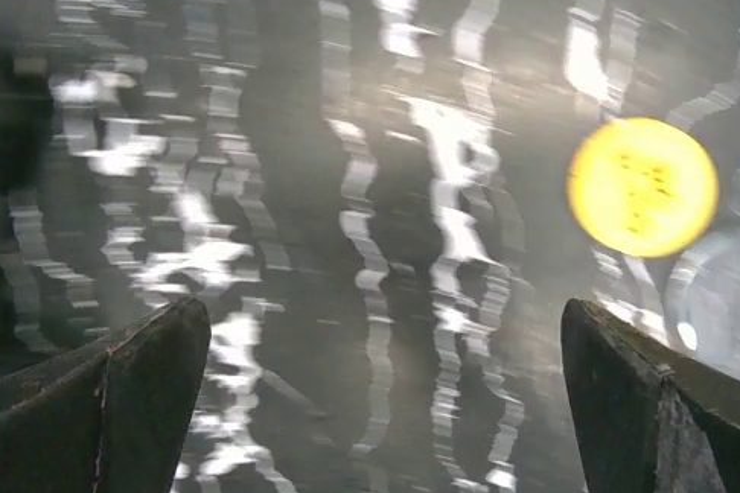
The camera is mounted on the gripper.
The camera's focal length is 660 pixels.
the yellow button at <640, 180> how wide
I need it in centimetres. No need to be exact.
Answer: 6
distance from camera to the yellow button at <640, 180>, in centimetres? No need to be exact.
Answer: 24
